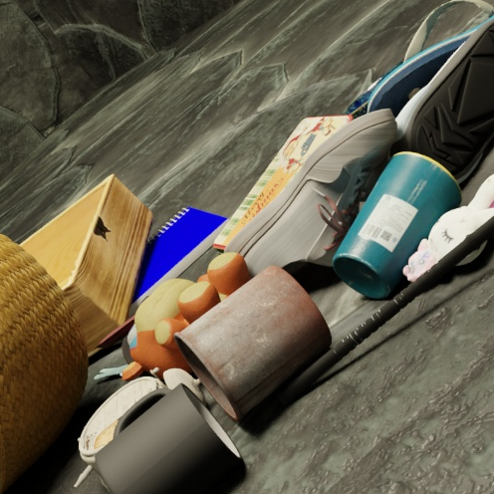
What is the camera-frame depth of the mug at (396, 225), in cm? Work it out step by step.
Edges: (440, 163), (348, 286)
Real size across the view ≈ 13.9 cm
Size in pixels = √((440 - 348)² + (286 - 163)²) = 154 px
Focal length ≈ 910 px
Depth = focal length × real size / size in pixels = 910 × 13.9 / 154 = 82.1 cm
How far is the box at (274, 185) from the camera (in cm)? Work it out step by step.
Edges: (347, 113), (214, 248)
Real size across the view ≈ 21.8 cm
Size in pixels = √((347 - 214)² + (248 - 113)²) = 190 px
Depth = focal length × real size / size in pixels = 910 × 21.8 / 190 = 104.4 cm
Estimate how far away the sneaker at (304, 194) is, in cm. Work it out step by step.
Edges: (395, 120), (251, 274)
Real size across the view ≈ 20.7 cm
Size in pixels = √((395 - 251)² + (274 - 120)²) = 211 px
Depth = focal length × real size / size in pixels = 910 × 20.7 / 211 = 89.3 cm
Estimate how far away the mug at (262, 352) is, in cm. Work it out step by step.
Edges: (201, 382), (311, 297)
Real size across the view ≈ 12.0 cm
Size in pixels = √((311 - 201)² + (382 - 297)²) = 139 px
Depth = focal length × real size / size in pixels = 910 × 12.0 / 139 = 78.6 cm
